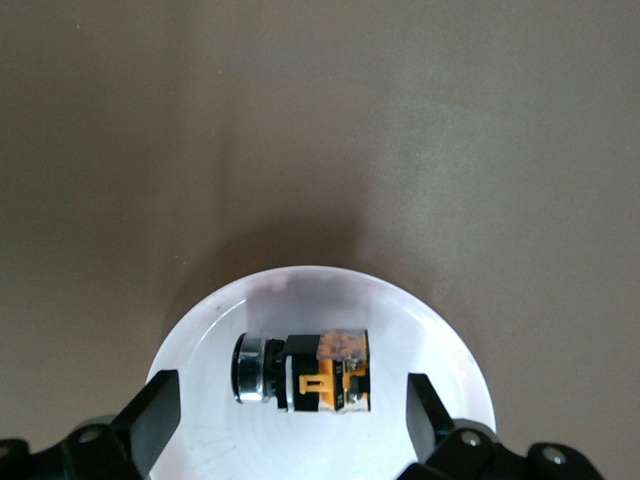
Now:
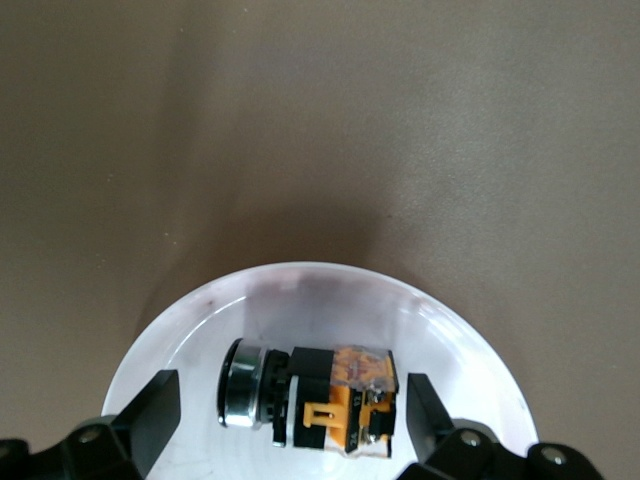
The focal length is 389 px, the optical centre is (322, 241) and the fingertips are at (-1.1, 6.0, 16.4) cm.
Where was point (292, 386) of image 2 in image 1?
[287, 364]
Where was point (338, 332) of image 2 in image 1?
[323, 320]
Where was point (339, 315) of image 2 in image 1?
[323, 306]
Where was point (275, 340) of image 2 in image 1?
[273, 331]
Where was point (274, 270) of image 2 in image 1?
[266, 276]
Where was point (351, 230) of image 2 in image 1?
[326, 237]
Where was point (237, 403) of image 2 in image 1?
[247, 382]
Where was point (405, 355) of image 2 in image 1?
[378, 332]
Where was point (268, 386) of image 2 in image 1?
[270, 366]
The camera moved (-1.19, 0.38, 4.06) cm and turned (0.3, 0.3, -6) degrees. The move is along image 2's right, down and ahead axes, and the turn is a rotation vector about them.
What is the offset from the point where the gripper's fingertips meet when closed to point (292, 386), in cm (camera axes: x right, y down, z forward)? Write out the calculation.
Match in image 1: (287, 364)
Lens distortion: small
With the camera's turn undone = (287, 364) rotated by (-0.3, -0.3, 6) degrees = (272, 362)
Shift in y = 362 - 386 = -24 px
Pixels from centre = 362 - 241 = 121 px
Depth = (focal length * move down - pixels from centre * move ahead) / shift = (389 * 0.38 - 121 * 4.06) / (-24) = (147.82 - 491.26) / (-24) = -343.44 / (-24) = 14.3 cm
Right of the camera = (x - centre x) * depth / focal length = (292 - 322) * 14.3 / 389 = -1.1 cm
Down from the camera = (y - centre y) * depth / focal length = (386 - 241) * 14.3 / 389 = 5.3 cm
Offset = (right, down, depth) - fingertips = (-1.1, 5.3, 14.3) - (-1.1, 6.0, 16.4) = (0.0, -0.7, -2.1) cm
If I closed now, would that point be between the fingertips? yes
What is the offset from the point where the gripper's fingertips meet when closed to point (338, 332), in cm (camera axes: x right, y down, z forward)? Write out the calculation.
Match in image 1: (323, 320)
Lens distortion: small
With the camera's turn undone = (323, 320) rotated by (-0.3, -0.3, 6) degrees = (313, 322)
Shift in x = 313 - 338 = -25 px
Pixels from centre = 313 - 322 = -9 px
Depth = (focal length * move right - pixels from centre * move ahead) / shift = (389 * (-1.19) - (-9) * 4.06) / (-25) = (-462.91 - (-36.54)) / (-25) = -426.37 / (-25) = 17.1 cm
Right of the camera = (x - centre x) * depth / focal length = (338 - 322) * 17.1 / 389 = 0.7 cm
Down from the camera = (y - centre y) * depth / focal length = (332 - 241) * 17.1 / 389 = 4.0 cm
Offset = (right, down, depth) - fingertips = (0.7, 4.0, 17.1) - (-1.1, 6.0, 16.4) = (1.8, -2.0, 0.7) cm
If I closed now, would that point be between the fingertips? no
